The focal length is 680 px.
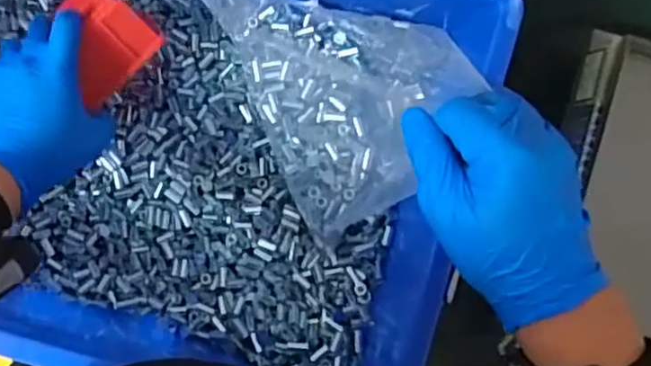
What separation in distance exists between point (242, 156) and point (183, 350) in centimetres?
17.1

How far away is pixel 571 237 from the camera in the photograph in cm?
37.2

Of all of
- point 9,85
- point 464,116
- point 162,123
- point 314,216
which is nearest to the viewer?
point 464,116

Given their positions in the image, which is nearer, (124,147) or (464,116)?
(464,116)

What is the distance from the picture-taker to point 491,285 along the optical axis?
0.379 m

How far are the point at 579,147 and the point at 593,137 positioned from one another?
21 mm

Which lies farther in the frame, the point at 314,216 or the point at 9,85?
the point at 314,216

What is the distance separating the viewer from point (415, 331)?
1.647 ft

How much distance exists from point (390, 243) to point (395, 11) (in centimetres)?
19.5

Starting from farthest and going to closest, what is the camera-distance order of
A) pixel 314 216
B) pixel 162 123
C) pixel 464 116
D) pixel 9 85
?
pixel 162 123 → pixel 314 216 → pixel 9 85 → pixel 464 116

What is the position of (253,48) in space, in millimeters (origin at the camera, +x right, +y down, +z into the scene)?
(-60, -111, 549)

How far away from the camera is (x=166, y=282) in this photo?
0.586 m

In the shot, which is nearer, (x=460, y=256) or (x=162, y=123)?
(x=460, y=256)

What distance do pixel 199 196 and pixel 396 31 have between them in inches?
8.91

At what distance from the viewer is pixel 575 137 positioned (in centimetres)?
63.1

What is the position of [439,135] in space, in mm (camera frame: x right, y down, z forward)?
(61, -27, 386)

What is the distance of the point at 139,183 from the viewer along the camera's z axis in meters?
0.609

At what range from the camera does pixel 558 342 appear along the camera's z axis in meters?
0.372

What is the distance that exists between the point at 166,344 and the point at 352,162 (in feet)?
0.706

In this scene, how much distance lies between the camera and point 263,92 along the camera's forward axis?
1.770 ft

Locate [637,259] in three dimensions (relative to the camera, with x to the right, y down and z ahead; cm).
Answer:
(33.8, 8.1, 81.7)

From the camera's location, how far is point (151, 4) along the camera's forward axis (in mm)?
593

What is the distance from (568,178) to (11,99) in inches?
14.04
